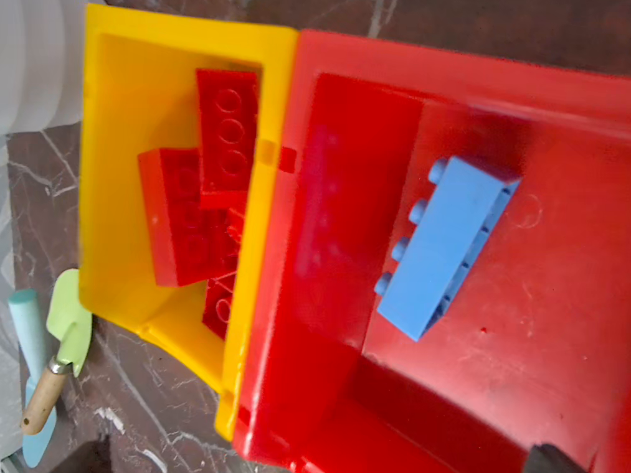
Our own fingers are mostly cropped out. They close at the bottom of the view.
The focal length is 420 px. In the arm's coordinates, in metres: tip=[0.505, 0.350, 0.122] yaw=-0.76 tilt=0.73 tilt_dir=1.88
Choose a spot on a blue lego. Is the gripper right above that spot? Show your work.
Blue lego: at (453, 220)
Going straight down, the gripper lands at: (463, 319)
Offset right in the picture ≈ 0.005 m, after correcting for the viewing angle (in raw pixels, the point is left of the landing spot)
Offset up in the picture ≈ 0.044 m
Picture right, in the arm's axes = (cos(yaw), sin(yaw)) = (cos(-0.76), sin(-0.76)) = (0.725, -0.689)
Picture up, in the arm's axes = (-sin(yaw), cos(yaw)) = (0.689, 0.725)
Move = offset right × picture right + offset up × picture up = 0.005 × (0.725, -0.689) + 0.044 × (0.689, 0.725) = (0.034, 0.028) m
New position = tip + move = (0.505, 0.350) + (0.034, 0.028) = (0.539, 0.378) m
Distance to move = √(0.034² + 0.028²) = 0.044 m
Lined up (within 0.02 m)? 0.044 ≥ 0.02, so no
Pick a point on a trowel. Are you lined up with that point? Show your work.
Trowel: at (67, 323)
Going straight down, the gripper lands at: (463, 319)
Offset right in the picture ≈ -0.381 m
Offset up in the picture ≈ -0.088 m
Picture right, in the arm's axes = (cos(yaw), sin(yaw)) = (cos(-0.76), sin(-0.76)) = (0.725, -0.689)
Picture up, in the arm's axes = (-sin(yaw), cos(yaw)) = (0.689, 0.725)
Move = offset right × picture right + offset up × picture up = -0.381 × (0.725, -0.689) + (-0.088) × (0.689, 0.725) = (-0.337, 0.199) m
New position = tip + move = (0.505, 0.350) + (-0.337, 0.199) = (0.168, 0.549) m
Distance to move = √((-0.337)² + 0.199²) = 0.391 m
Lined up (within 0.02 m)? 0.391 ≥ 0.02, so no
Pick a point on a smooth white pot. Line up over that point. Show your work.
Smooth white pot: at (0, 9)
Going straight down, the gripper lands at: (463, 319)
Offset right in the picture ≈ -0.238 m
Offset up in the picture ≈ 0.141 m
Picture right, in the arm's axes = (cos(yaw), sin(yaw)) = (cos(-0.76), sin(-0.76)) = (0.725, -0.689)
Picture up, in the arm's axes = (-sin(yaw), cos(yaw)) = (0.689, 0.725)
Move = offset right × picture right + offset up × picture up = -0.238 × (0.725, -0.689) + 0.141 × (0.689, 0.725) = (-0.075, 0.266) m
New position = tip + move = (0.505, 0.350) + (-0.075, 0.266) = (0.430, 0.616) m
Distance to move = √((-0.075)² + 0.266²) = 0.276 m
Lined up before moving (within 0.02 m)? 0.276 ≥ 0.02, so no
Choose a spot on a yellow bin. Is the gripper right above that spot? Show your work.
Yellow bin: at (129, 111)
Going straight down, the gripper lands at: (463, 319)
Offset right in the picture ≈ -0.144 m
Offset up in the picture ≈ 0.084 m
Picture right, in the arm's axes = (cos(yaw), sin(yaw)) = (cos(-0.76), sin(-0.76)) = (0.725, -0.689)
Picture up, in the arm's axes = (-sin(yaw), cos(yaw)) = (0.689, 0.725)
Move = offset right × picture right + offset up × picture up = -0.144 × (0.725, -0.689) + 0.084 × (0.689, 0.725) = (-0.047, 0.160) m
New position = tip + move = (0.505, 0.350) + (-0.047, 0.160) = (0.458, 0.510) m
Distance to move = √((-0.047)² + 0.160²) = 0.167 m
Lined up (within 0.02 m)? 0.167 ≥ 0.02, so no
